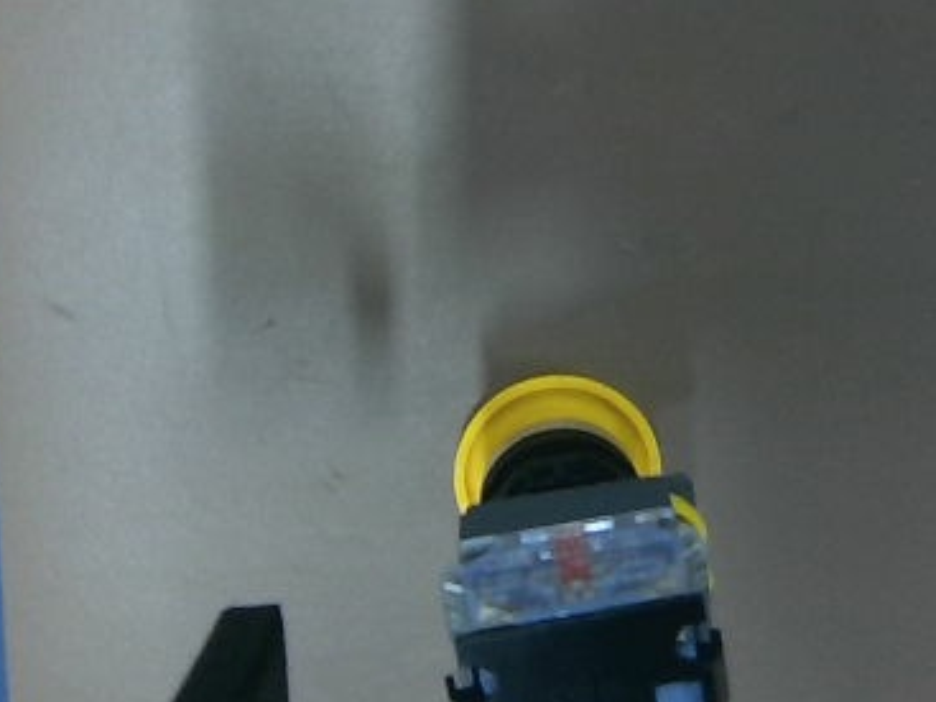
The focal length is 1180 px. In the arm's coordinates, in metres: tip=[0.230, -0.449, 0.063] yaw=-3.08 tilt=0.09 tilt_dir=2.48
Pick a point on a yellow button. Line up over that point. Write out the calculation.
Yellow button: pixel (572, 603)
Spot straight below the gripper: (632, 625)
Gap right in the picture ~ -0.009 m
Gap up in the picture ~ 0.006 m
Picture right, in the arm's axes = (cos(yaw), sin(yaw)) = (cos(-3.08), sin(-3.08)) = (-0.998, -0.062)
Picture up, in the arm's axes = (-sin(yaw), cos(yaw)) = (0.062, -0.998)
Move = gap right * picture right + gap up * picture up = -0.009 * (-0.998, -0.062) + 0.006 * (0.062, -0.998) = (0.009, -0.005) m
Goal = tip + move = (0.230, -0.449) + (0.009, -0.005) = (0.239, -0.454) m
Length of the move = sqrt(0.009**2 + (-0.005)**2) = 0.010 m
Lined up before the move (within 0.02 m)? 0.010 < 0.02, so yes
